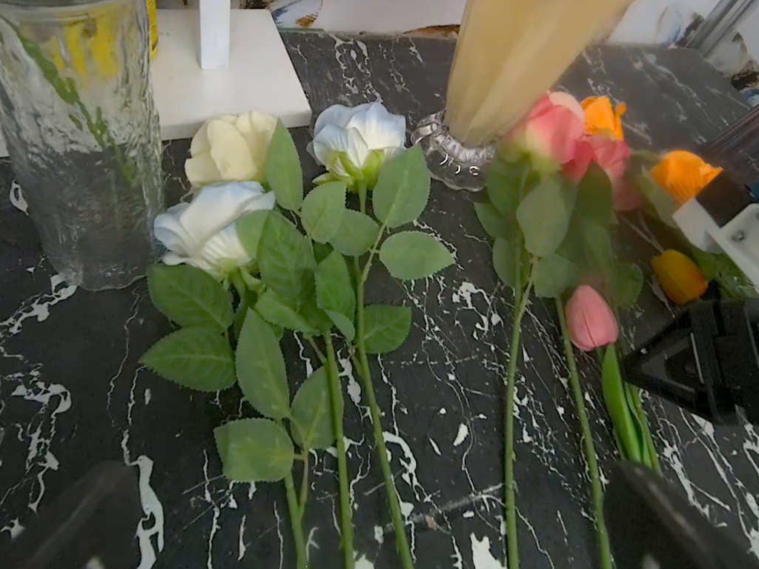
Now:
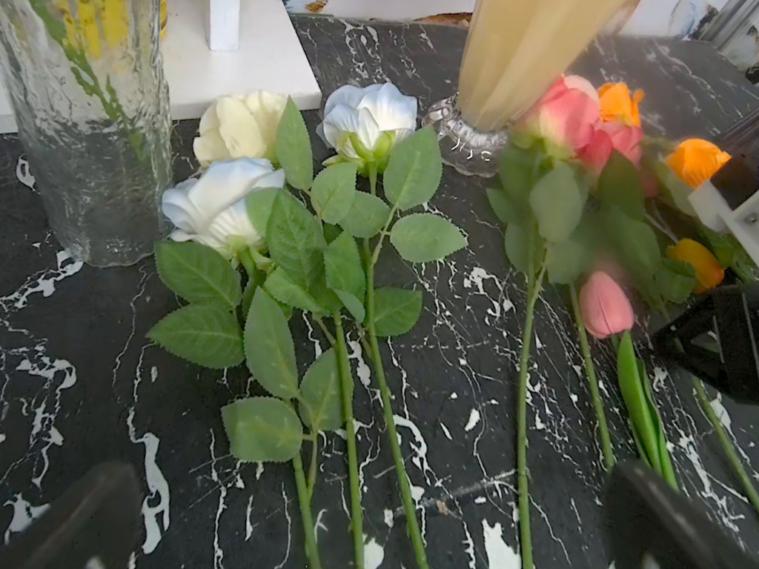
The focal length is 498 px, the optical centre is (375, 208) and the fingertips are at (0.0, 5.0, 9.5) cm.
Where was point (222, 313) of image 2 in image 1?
[214, 336]
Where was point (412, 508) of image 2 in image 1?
[401, 524]
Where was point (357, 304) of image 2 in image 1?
[347, 322]
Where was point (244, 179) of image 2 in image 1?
[235, 203]
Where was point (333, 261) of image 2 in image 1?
[323, 282]
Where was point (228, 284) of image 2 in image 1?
[220, 307]
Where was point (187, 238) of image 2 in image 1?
[179, 262]
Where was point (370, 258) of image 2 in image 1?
[360, 276]
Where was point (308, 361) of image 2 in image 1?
[300, 380]
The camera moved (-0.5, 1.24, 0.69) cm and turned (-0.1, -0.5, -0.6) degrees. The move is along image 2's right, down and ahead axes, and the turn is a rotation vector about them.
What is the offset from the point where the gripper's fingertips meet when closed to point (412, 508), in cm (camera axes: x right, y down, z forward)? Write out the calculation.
In image 1: (401, 524)
Lens distortion: small
With the camera's turn undone = (401, 524) rotated by (0.1, 0.5, 0.6) degrees = (402, 523)
Parallax in y = 523 − 508 = 15 px
Pixels from centre = 523 − 208 = 315 px
Depth = (focal length × move down − pixels from centre × move ahead) ÷ parallax = (498 × 1.24 − 315 × 0.69) ÷ 15 = (617.52 − 217.35) ÷ 15 = 400.17 ÷ 15 = 26.7 cm
Right of the camera ≈ 2.0 cm
Down from the camera ≈ 15.1 cm
From the fingertips = (right, down, depth) − fingertips = (2.0, 15.1, 26.7) − (0.0, 5.0, 9.5) = (2.0, 10.1, 17.2) cm
Is that point where the fingertips would close? no
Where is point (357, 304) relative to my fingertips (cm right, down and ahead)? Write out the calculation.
In image 1: (347, 322)
Lens distortion: small
With the camera's turn undone = (347, 322) rotated by (0.1, 0.5, 0.6) degrees = (350, 321)
Parallax in y = 321 − 304 = 17 px
Pixels from centre = 321 − 208 = 113 px
Depth = (focal length × move down − pixels from centre × move ahead) ÷ parallax = (498 × 1.24 − 113 × 0.69) ÷ 17 = (617.52 − 77.97) ÷ 17 = 539.55 ÷ 17 = 31.7 cm
Right of the camera ≈ -1.2 cm
Down from the camera ≈ 5.7 cm
From the fingertips = (right, down, depth) − fingertips = (-1.2, 5.7, 31.7) − (0.0, 5.0, 9.5) = (-1.2, 0.7, 22.2) cm
Is that point where the fingertips would close? no
